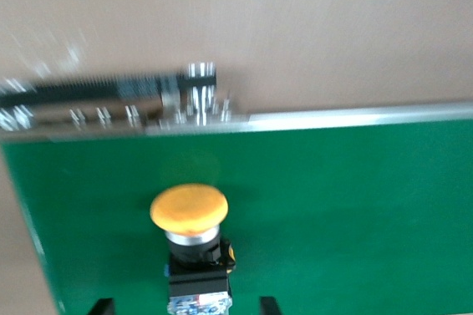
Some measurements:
[request] From the camera's view, which side of the yellow-capped button at x=192, y=238 should you push, left or right, to slide it toward the conveyor belt at x=355, y=226?
[reply] Left.
[request] If the aim is to nudge the conveyor belt at x=355, y=226 so it ends up nearer the yellow-capped button at x=192, y=238, should the gripper contact the conveyor belt at x=355, y=226 on its right or left side from the camera's perspective?
[reply] Right.
